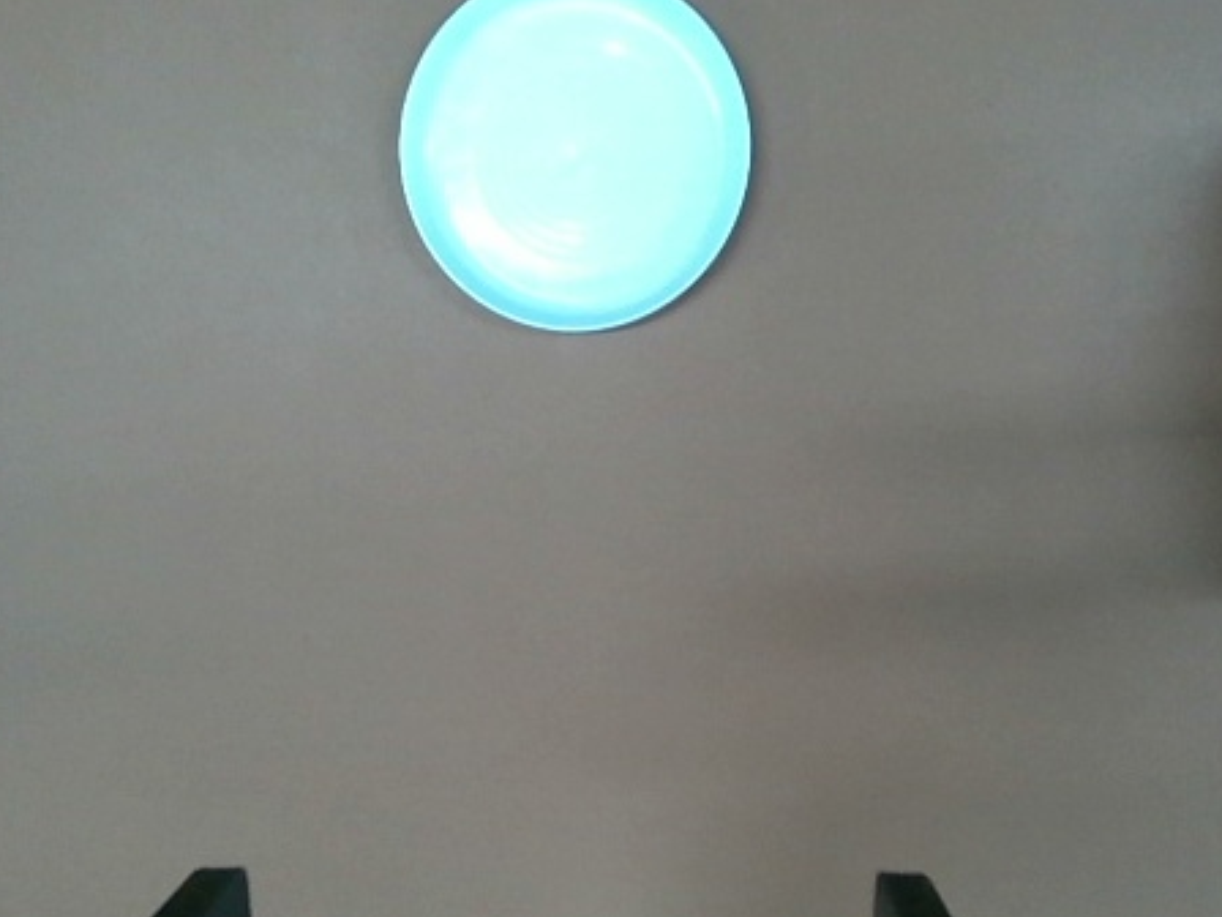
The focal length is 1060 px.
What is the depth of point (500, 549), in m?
0.616
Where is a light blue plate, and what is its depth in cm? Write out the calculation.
Position in the image: (574, 113)
Opposite edges: (399, 147), (748, 147)
Size in the image = 748 - 399 = 349 px
Real size ≈ 18.5 cm
Depth = focal length × real size / size in the image = 1060 × 18.5 / 349 = 56.2 cm
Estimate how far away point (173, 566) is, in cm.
63.1
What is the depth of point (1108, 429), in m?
0.581
